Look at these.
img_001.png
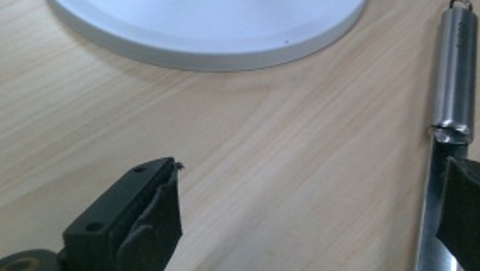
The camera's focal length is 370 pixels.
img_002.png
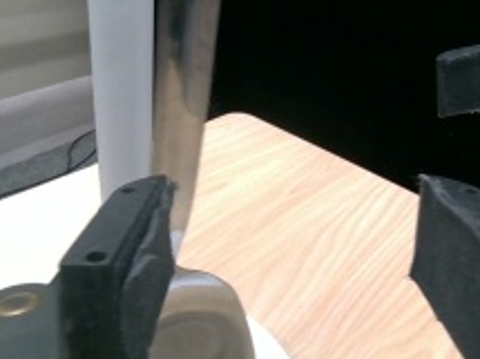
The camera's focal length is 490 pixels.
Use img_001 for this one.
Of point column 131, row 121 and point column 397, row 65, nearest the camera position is point column 131, row 121.
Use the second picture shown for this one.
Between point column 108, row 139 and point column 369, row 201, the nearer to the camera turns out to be point column 108, row 139.
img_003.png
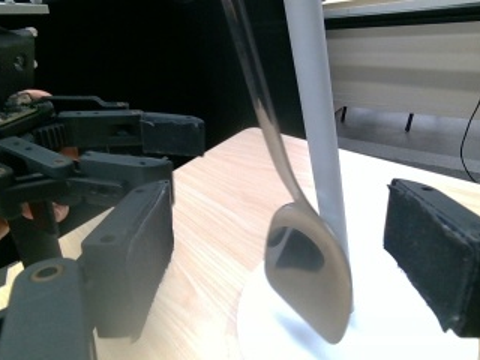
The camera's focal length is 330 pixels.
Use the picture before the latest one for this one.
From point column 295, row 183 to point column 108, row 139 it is 37.6 cm.
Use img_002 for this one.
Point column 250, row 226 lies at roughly 45.7 cm from the camera.
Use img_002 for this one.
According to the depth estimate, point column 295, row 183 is 52.7 cm from the camera.
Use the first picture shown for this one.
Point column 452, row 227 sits 8.6 cm from the camera.
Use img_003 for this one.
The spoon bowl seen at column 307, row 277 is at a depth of 23.1 cm.
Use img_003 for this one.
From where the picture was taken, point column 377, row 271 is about 32.6 cm away.
